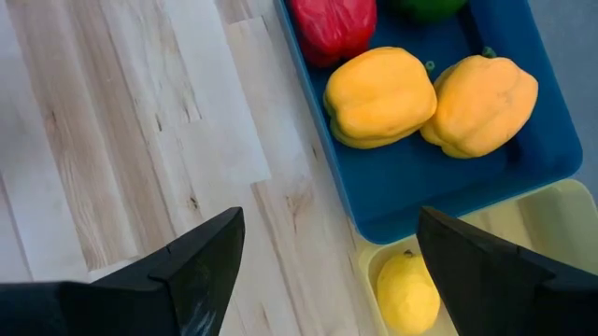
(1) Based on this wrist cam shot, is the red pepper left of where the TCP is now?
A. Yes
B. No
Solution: B.
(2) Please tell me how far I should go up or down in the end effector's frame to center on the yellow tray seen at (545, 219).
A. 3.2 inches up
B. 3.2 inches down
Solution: B.
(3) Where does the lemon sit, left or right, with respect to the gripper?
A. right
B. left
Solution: A.
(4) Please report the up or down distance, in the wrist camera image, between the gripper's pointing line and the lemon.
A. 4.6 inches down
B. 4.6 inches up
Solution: A.
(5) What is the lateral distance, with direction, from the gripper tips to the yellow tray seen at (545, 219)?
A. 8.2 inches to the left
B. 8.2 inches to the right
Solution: B.
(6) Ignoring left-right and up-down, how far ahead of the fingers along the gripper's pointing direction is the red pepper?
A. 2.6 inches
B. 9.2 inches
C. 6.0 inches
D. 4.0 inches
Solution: C.
